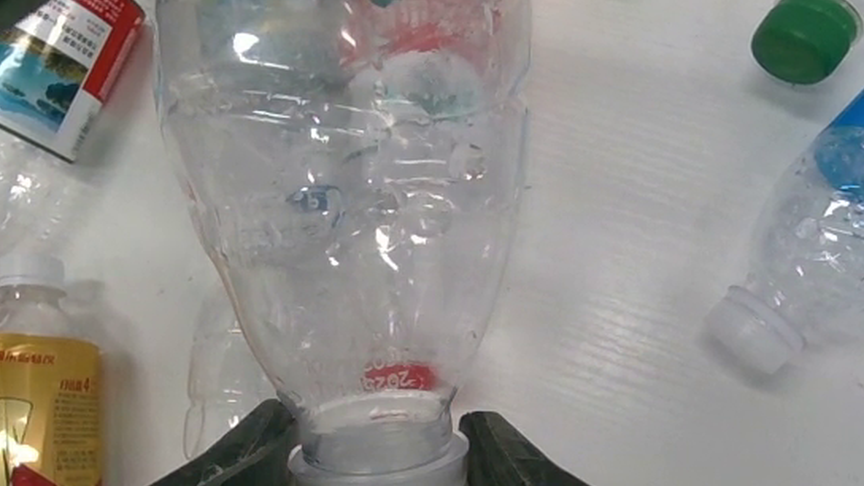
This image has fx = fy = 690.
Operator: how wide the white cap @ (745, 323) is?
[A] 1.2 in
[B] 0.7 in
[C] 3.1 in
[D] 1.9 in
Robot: [A]
